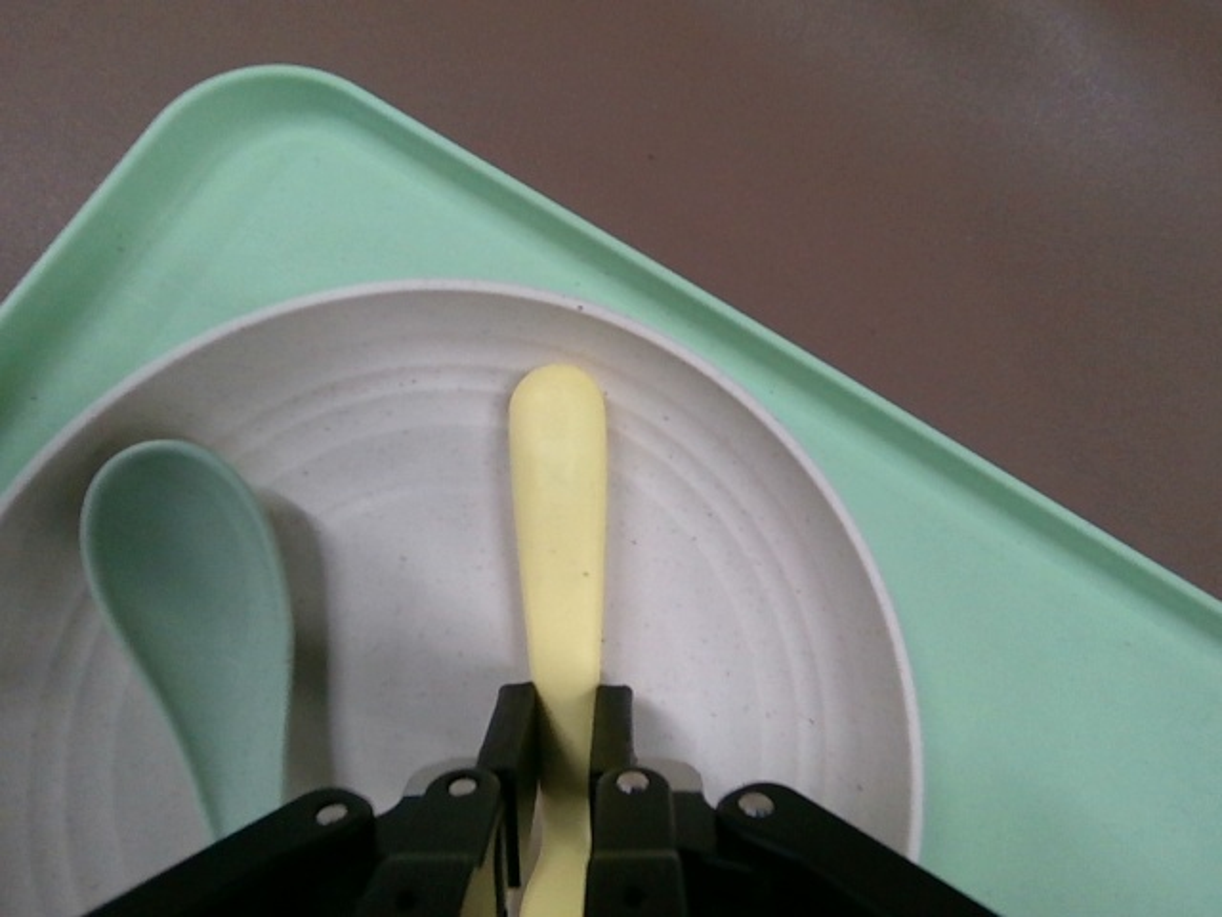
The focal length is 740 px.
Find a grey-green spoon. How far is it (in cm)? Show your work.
Position in the image: (184, 572)
Edge pixels: (126, 451), (283, 765)
Span in the image = √((283 - 126)² + (765 - 451)²) = 351 px
Real span ≈ 7.0 cm
Depth = focal length × real span / span in the image = 740 × 7.0 / 351 = 14.8 cm
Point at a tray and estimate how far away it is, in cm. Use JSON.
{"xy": [1066, 660], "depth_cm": 18.7}
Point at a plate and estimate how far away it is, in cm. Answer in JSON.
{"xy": [358, 400], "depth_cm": 16.9}
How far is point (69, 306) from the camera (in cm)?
17.0
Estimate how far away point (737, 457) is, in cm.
17.4
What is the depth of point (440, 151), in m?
0.18
